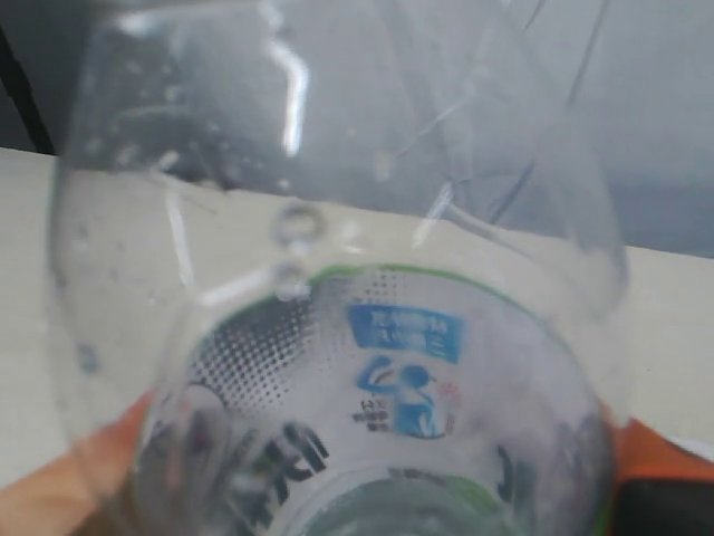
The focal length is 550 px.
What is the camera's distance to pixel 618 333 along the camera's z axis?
0.930ft

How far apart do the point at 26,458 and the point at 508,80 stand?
35.2 cm

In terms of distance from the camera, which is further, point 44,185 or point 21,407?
point 44,185

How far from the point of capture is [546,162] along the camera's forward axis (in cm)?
37.6

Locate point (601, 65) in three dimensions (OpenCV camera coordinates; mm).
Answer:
(156, -113, 351)

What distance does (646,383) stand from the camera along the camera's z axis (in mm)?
256

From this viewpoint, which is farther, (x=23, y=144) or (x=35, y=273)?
(x=23, y=144)

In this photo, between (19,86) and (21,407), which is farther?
(19,86)

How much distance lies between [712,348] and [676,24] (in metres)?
0.185

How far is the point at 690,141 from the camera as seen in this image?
0.351 meters

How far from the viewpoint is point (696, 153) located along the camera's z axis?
35.3 cm

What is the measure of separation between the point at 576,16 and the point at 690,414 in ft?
0.779

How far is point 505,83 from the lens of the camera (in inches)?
14.61

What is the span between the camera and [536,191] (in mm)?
373

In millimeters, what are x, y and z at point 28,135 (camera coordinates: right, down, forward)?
(-433, -144, 735)

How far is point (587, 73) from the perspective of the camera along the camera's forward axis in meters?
0.357

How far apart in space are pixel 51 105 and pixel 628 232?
722 millimetres
